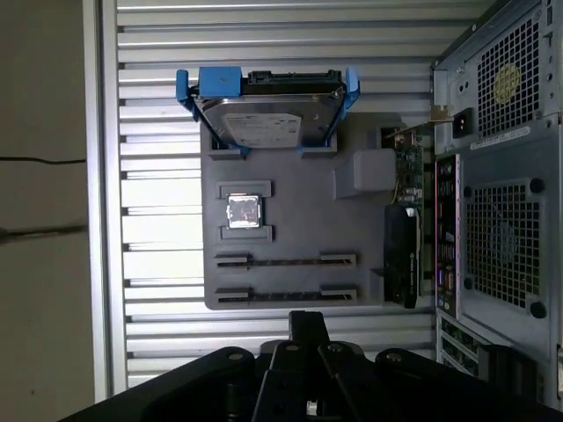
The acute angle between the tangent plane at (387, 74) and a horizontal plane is 0 degrees.
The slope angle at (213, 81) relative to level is 5 degrees.
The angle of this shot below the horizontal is 90 degrees.
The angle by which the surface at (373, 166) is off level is 3 degrees.
